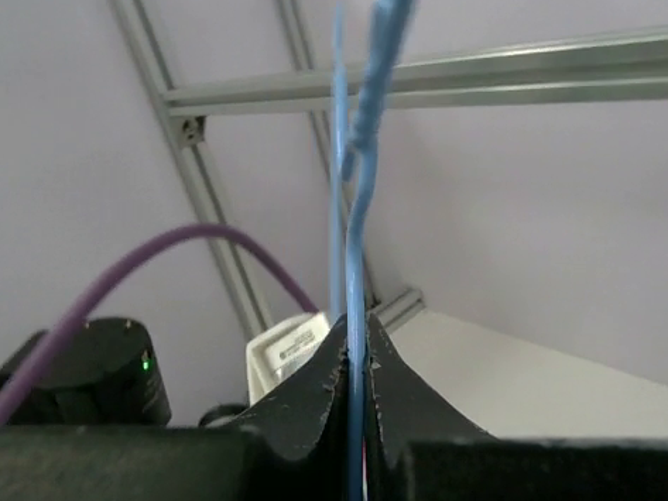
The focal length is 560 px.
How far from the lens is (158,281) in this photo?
838mm

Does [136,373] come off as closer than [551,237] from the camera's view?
Yes

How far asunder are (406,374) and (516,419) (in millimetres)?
693

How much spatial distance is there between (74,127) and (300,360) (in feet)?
1.98

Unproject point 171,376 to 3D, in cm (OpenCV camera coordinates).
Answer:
(-25.0, 19.5, 87.4)

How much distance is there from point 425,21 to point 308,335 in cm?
57.3

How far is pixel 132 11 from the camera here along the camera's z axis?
63.5cm

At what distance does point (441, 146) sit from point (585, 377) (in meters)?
0.39

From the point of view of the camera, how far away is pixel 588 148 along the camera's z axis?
634mm

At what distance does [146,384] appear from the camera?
263 millimetres

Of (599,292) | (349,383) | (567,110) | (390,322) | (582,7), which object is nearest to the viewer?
(349,383)

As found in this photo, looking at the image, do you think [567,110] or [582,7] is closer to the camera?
[582,7]

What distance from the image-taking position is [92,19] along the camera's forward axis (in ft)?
2.35

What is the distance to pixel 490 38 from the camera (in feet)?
2.13

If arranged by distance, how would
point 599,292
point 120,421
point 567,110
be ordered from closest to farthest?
point 120,421 < point 567,110 < point 599,292

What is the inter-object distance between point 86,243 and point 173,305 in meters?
0.16

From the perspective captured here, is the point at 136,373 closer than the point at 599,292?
Yes

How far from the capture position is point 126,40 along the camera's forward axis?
2.156 feet

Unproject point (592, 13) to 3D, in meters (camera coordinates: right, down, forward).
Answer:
(0.266, -0.244, 0.548)

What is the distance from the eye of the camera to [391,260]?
103.0 cm

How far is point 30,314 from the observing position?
73.4cm

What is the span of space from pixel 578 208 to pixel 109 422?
606 millimetres

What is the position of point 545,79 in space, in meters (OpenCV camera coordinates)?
(0.118, -0.095, 0.300)
